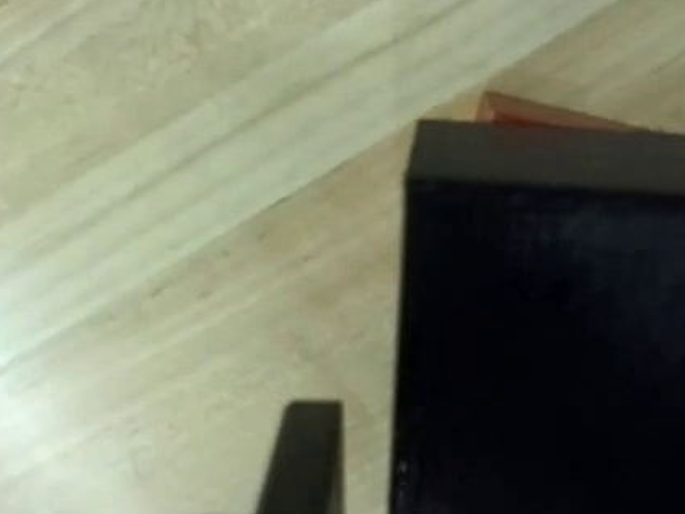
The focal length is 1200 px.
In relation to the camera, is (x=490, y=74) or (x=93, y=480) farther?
(x=93, y=480)

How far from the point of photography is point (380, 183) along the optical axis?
0.27 meters

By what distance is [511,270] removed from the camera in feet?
0.47

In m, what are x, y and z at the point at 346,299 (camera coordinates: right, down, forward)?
(0.001, 0.010, 0.273)

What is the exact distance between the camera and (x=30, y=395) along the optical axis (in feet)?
0.94

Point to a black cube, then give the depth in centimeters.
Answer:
(666, 350), 14.4 centimeters

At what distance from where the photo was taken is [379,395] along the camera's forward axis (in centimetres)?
27.7

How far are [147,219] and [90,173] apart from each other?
0.052ft

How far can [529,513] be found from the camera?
0.491ft

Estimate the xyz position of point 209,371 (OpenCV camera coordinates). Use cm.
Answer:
(-3.0, 2.7, 28.0)

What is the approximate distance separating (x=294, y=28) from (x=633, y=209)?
0.14 m

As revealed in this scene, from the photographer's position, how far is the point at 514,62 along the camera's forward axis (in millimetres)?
257

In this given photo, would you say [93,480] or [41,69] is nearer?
[41,69]

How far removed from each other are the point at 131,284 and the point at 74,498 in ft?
0.18

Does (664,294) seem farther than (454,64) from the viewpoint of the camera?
No

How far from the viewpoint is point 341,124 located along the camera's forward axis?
264 millimetres

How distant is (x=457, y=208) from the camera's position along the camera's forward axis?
0.466 feet

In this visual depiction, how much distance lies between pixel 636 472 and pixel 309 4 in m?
0.14
